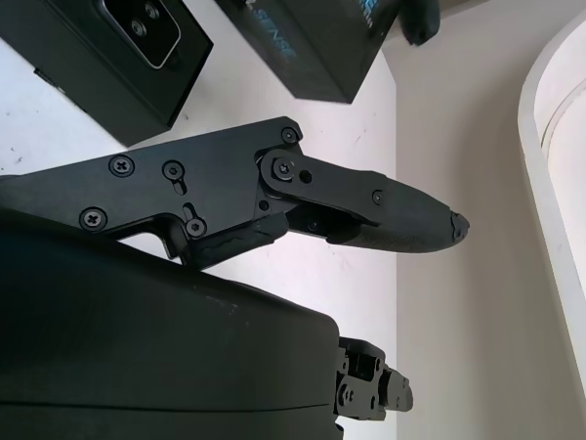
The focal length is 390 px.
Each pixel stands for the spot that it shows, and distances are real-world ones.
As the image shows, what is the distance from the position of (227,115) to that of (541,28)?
2.797 feet

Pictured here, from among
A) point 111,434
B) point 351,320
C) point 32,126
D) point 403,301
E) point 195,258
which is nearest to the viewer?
point 111,434

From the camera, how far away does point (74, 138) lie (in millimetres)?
201

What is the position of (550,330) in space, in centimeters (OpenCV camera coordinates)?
(36.6, 15.8, 52.6)

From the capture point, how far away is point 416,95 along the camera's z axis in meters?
0.882

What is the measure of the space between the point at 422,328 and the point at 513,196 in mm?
280

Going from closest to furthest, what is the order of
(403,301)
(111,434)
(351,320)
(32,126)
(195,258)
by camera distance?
(111,434) < (195,258) < (32,126) < (351,320) < (403,301)

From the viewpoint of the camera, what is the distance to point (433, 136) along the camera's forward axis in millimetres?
800

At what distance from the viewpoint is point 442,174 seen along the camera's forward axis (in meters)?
0.741

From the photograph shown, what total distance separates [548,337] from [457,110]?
48.8 cm

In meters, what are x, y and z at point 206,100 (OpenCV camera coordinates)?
(-0.064, -0.089, 0.290)

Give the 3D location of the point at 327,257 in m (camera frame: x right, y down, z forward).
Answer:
(0.038, 0.041, 0.419)

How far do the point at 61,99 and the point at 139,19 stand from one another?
0.056 m

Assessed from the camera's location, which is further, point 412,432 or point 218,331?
point 412,432

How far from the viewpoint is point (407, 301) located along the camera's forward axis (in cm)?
64.7

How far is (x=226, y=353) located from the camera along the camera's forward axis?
68 mm

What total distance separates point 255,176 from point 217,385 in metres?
0.044

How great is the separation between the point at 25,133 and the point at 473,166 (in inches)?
28.09

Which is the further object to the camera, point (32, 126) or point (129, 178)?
point (32, 126)

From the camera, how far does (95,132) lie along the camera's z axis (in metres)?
0.211

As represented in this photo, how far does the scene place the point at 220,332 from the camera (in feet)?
0.221

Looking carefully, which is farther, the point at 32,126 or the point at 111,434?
the point at 32,126

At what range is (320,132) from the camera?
471 mm
